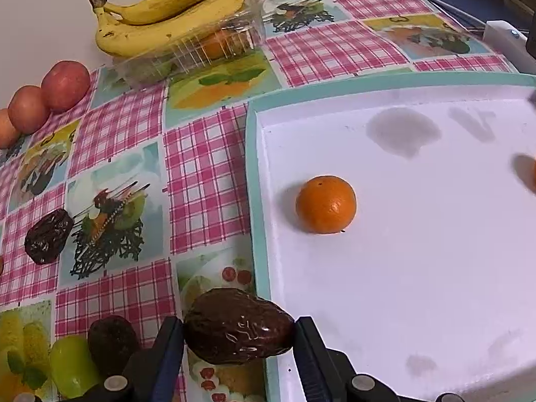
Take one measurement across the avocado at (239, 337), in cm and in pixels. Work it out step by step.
Physical span ≈ 3.0 cm
Opposite edges: (239, 288), (239, 365)
Span in pixels = 365 - 288 = 77 px
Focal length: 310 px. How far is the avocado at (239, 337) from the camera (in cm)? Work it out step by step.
Distance = focal length × physical span / span in pixels = 310 × 3.0 / 77 = 12.1 cm
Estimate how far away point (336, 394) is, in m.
0.072
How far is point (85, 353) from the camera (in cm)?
18.1
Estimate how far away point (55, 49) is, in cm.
36.8
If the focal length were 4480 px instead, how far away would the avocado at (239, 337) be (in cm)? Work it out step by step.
Distance = focal length × physical span / span in pixels = 4480 × 3.0 / 77 = 174.5 cm
